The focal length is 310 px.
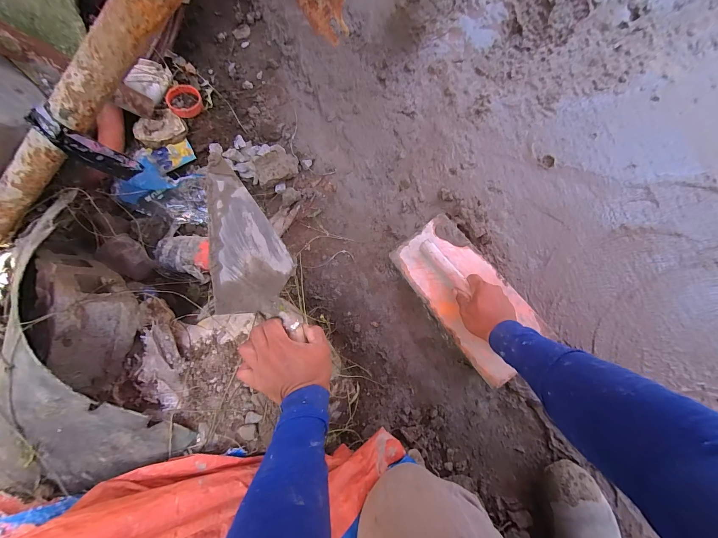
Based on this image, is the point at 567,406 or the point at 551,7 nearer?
the point at 567,406

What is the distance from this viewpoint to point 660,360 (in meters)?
0.606

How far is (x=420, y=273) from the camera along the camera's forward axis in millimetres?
639

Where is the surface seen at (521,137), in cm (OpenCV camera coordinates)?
(35.6, -28.7, 66.7)

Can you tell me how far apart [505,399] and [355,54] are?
847 mm

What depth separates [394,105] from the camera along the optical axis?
708 mm

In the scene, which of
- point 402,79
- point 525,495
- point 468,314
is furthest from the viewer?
point 402,79

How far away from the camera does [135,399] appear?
432 mm

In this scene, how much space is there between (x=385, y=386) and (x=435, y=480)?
222 millimetres

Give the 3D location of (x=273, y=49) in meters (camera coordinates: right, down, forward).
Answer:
(-0.215, -0.553, 0.768)

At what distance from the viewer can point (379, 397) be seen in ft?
2.117

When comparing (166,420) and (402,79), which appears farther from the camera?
(402,79)

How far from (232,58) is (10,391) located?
806 millimetres

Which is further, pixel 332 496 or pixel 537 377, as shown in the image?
pixel 332 496

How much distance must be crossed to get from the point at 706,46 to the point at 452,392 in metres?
0.928

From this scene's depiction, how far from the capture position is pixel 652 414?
290mm

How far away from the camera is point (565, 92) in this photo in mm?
671

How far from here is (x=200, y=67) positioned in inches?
30.35

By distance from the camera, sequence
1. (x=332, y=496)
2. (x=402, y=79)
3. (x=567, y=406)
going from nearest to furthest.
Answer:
(x=567, y=406) < (x=332, y=496) < (x=402, y=79)

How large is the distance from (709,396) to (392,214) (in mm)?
716

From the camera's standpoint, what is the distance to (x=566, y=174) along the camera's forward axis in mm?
651

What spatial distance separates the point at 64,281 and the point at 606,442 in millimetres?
714

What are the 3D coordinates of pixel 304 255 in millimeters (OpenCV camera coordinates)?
(-124, -32, 701)
